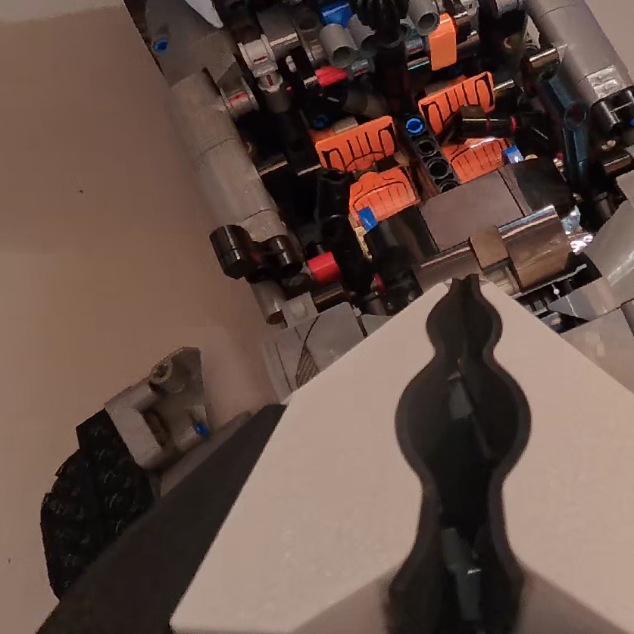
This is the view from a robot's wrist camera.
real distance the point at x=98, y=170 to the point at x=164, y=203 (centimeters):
3
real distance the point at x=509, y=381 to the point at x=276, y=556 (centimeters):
5
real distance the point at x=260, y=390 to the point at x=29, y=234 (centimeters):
10
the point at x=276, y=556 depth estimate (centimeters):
7
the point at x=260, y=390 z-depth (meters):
0.20
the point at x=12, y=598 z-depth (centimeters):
20
